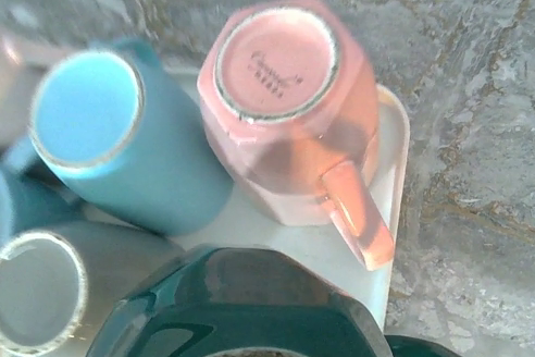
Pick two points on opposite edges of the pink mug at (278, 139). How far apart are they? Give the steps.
Real span ~ 7.1 cm
Opposite edges: (212, 147), (379, 129)
Span in pixels = sqrt((379 - 212)**2 + (147 - 129)**2) = 168 px
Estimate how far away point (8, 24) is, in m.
0.349
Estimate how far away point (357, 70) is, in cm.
15.2
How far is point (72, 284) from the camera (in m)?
0.172
